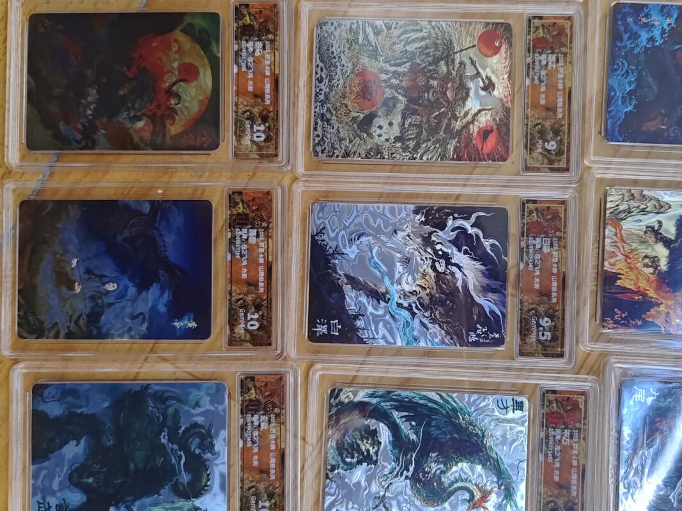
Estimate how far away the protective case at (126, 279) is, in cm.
34.4
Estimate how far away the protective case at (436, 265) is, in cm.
34.0
